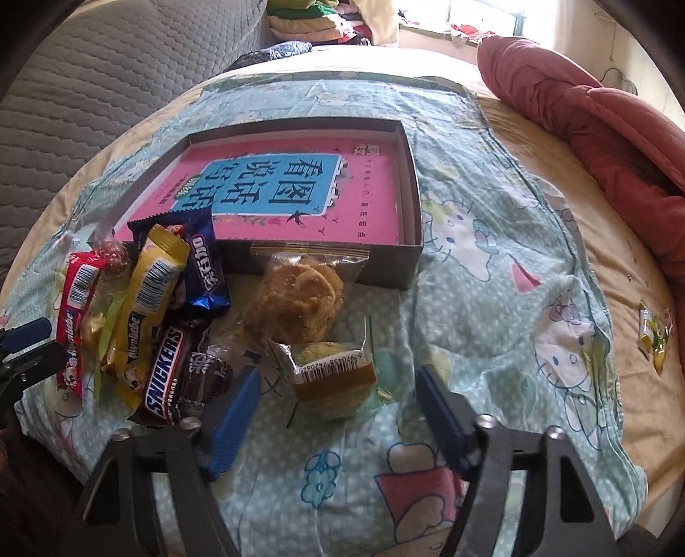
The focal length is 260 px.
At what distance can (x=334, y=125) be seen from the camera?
0.902ft

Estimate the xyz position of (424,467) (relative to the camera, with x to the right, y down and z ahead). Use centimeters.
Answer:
(3.6, 7.0, 8.9)

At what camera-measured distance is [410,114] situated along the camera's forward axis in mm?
347

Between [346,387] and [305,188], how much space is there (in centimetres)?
18.4

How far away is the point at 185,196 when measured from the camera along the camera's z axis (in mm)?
233

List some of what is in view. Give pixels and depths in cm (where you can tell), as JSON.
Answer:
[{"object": "blue Oreo pack", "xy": [201, 266], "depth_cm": 13.5}, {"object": "yellow pack", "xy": [150, 282], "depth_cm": 11.1}, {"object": "clear cookie bag", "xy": [296, 295]}, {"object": "small wrapped cake", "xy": [334, 377], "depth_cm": 10.7}, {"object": "bunched red quilt", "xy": [600, 120]}, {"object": "shallow box", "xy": [385, 266], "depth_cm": 15.4}]

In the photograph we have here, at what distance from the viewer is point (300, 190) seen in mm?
223

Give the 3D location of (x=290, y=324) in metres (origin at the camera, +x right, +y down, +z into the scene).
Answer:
(-0.023, 0.012, 0.124)

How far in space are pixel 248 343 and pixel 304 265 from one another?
0.052 metres

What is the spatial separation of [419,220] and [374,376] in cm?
10.0

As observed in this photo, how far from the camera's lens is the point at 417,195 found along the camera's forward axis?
170mm

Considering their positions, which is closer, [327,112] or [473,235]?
[473,235]

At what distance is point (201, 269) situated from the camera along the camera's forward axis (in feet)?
0.443

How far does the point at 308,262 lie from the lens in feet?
0.431

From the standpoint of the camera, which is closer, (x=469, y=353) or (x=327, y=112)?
(x=469, y=353)

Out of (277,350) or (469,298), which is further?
(469,298)

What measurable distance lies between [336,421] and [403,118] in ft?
1.387

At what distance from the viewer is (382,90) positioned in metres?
0.418
